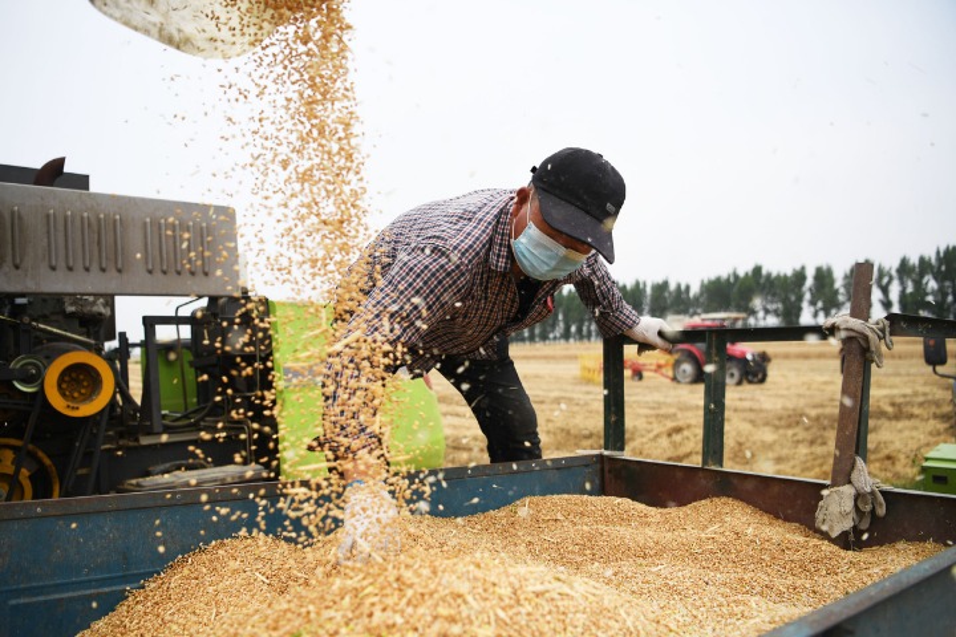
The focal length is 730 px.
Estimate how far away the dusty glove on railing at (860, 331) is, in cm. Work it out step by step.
Opposite edges: (823, 329), (890, 329)
Actual size ≈ 20.9 cm
Size in the image = 890 - 823 = 67 px
Distance from the camera = focal length × actual size / size in the image = 730 × 20.9 / 67 = 227.7 cm
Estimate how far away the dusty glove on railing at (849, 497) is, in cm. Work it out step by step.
Opposite edges: (875, 479), (824, 533)
Actual size ≈ 22.9 cm
Size in the image = √((875 - 824)² + (533 - 479)²) = 74 px
Distance from the camera = focal length × actual size / size in the image = 730 × 22.9 / 74 = 225.9 cm
